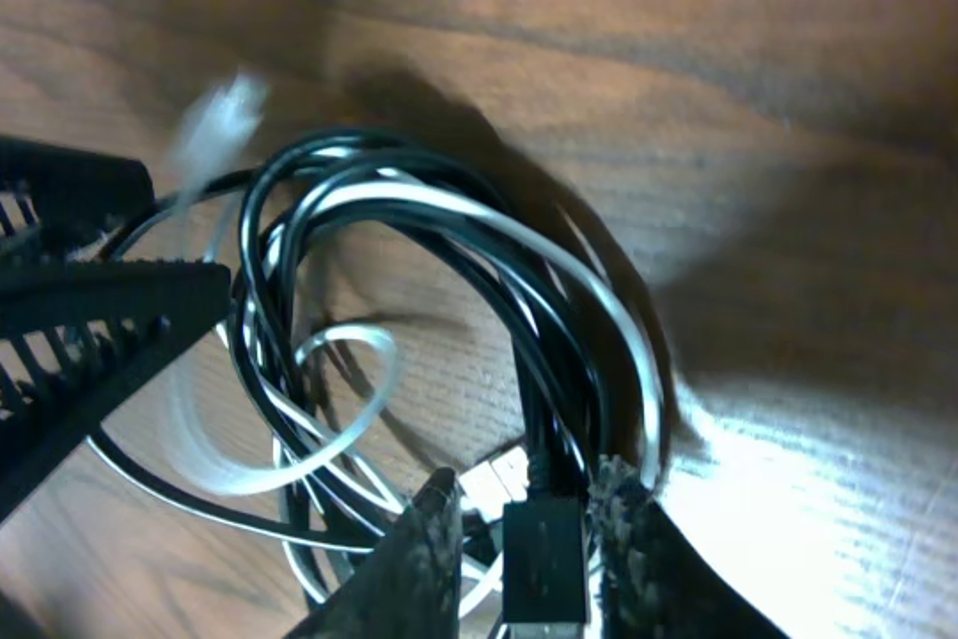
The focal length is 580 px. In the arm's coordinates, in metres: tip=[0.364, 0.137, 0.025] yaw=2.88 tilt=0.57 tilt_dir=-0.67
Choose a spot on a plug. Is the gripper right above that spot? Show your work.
Plug: at (543, 520)
Where the gripper would land: (535, 509)
Offset right in the picture: about 0.001 m
Offset up in the picture: about -0.002 m
Picture right, in the arm's axes = (cos(yaw), sin(yaw)) = (cos(2.88), sin(2.88)) = (-0.966, 0.259)
Picture up, in the arm's axes = (-sin(yaw), cos(yaw)) = (-0.259, -0.966)
Move = offset right * picture right + offset up * picture up = 0.001 * (-0.966, 0.259) + (-0.002) * (-0.259, -0.966) = (0.000, 0.002) m
New position = tip + move = (0.364, 0.137) + (0.000, 0.002) = (0.364, 0.139) m
Length of the move = sqrt(0.000^2 + 0.002^2) = 0.002 m
Lined up (within 0.02 m)? 0.002 < 0.02, so yes
